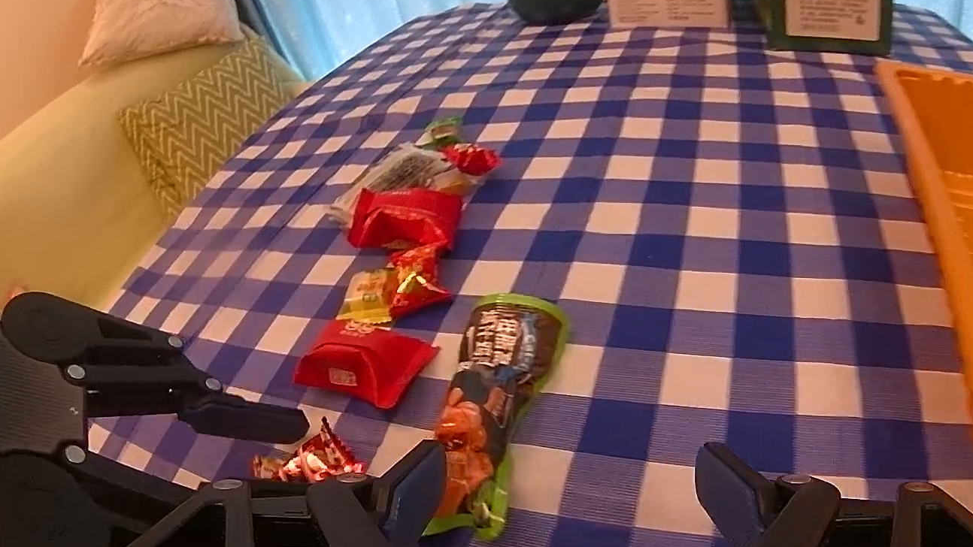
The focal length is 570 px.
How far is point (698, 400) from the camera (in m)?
0.224
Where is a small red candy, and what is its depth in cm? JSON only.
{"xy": [419, 216], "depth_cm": 31.3}
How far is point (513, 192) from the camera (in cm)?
35.6
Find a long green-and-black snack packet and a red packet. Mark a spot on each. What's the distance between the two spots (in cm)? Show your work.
Long green-and-black snack packet: at (515, 337), depth: about 24.1 cm
Red packet: at (368, 361), depth: about 23.9 cm
Gap in the image plane: about 6.7 cm
Depth gap = 24.1 - 23.9 = 0.2 cm
Total distance = sqrt(gap in the image plane^2 + depth gap^2) = sqrt(6.7^2 + 0.2^2) = 6.7 cm
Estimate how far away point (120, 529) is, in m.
0.117
